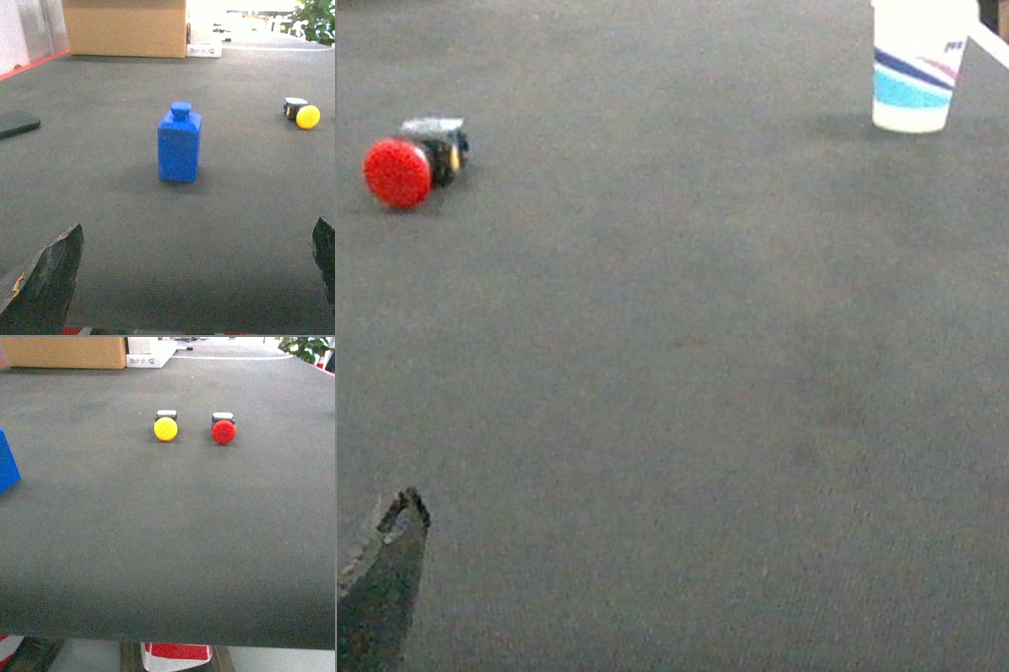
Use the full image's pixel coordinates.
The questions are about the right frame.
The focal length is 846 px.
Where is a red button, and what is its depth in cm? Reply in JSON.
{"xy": [400, 170], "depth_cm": 48.8}
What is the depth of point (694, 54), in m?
0.88
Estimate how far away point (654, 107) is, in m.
0.70
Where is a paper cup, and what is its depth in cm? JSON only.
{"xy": [922, 63], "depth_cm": 62.1}
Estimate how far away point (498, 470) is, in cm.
30.8
